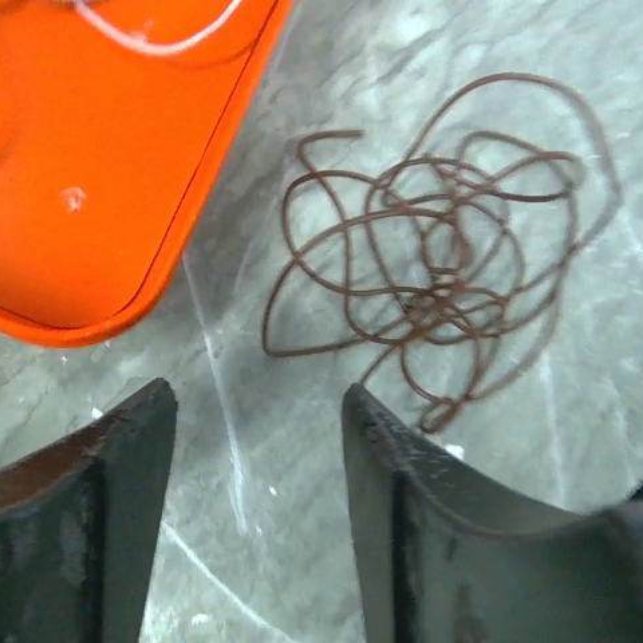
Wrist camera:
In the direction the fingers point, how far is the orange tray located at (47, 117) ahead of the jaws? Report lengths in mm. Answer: 61 millimetres
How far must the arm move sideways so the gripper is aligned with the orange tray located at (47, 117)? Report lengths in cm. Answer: 5.8 centimetres left
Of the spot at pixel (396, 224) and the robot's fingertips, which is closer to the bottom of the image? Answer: the robot's fingertips
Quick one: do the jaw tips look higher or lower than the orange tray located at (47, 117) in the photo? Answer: lower
